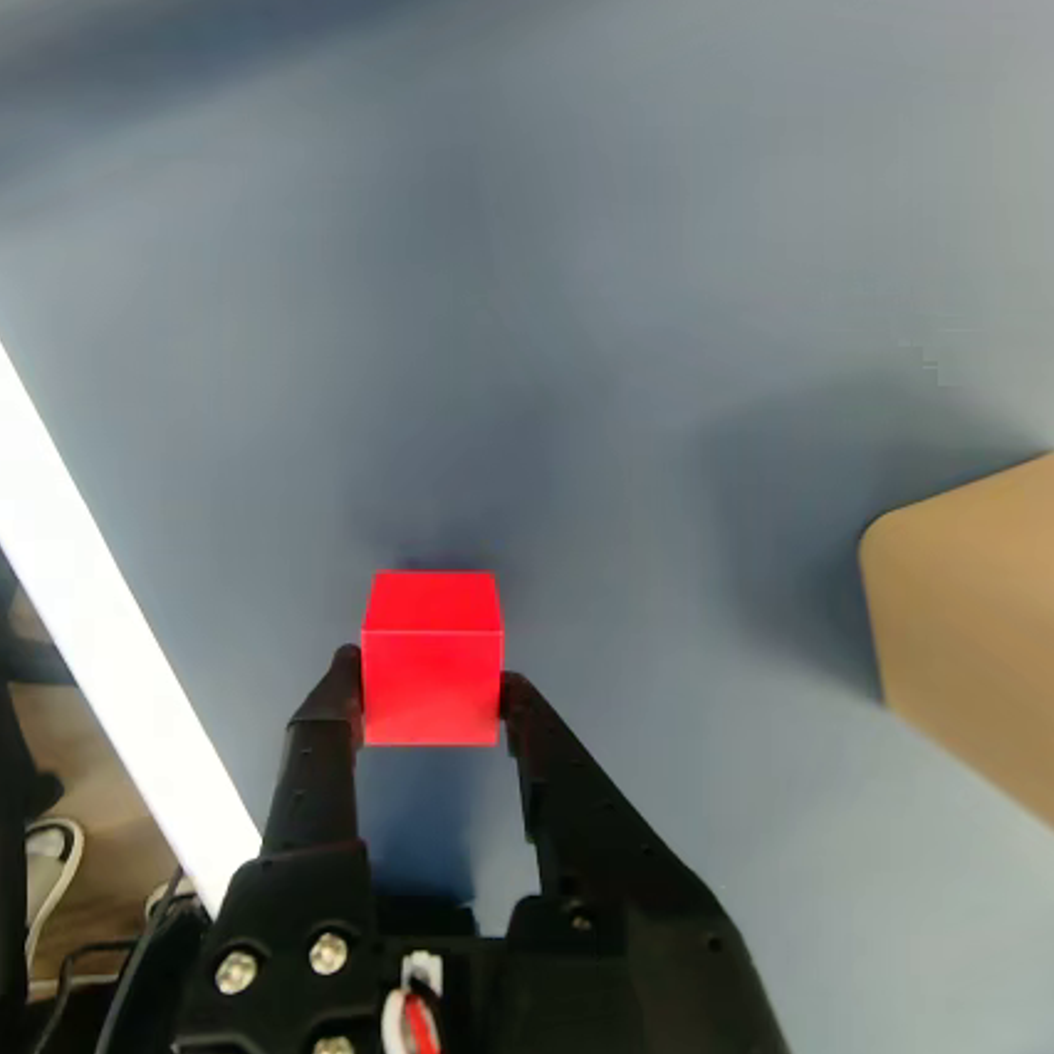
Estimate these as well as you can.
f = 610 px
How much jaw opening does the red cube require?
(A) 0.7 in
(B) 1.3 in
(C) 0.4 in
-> B
